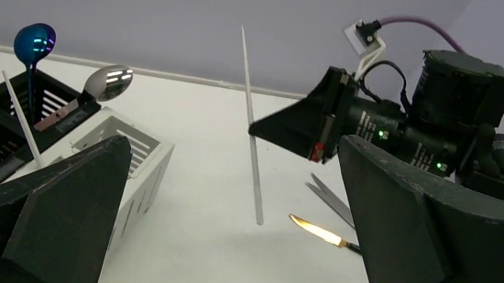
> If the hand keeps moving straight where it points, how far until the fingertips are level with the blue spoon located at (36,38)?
267 millimetres.
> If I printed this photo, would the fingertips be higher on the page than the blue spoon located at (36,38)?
No.
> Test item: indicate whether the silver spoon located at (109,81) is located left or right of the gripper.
Left.
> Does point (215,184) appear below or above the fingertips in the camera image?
Below.
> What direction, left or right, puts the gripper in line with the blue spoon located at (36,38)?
Left.
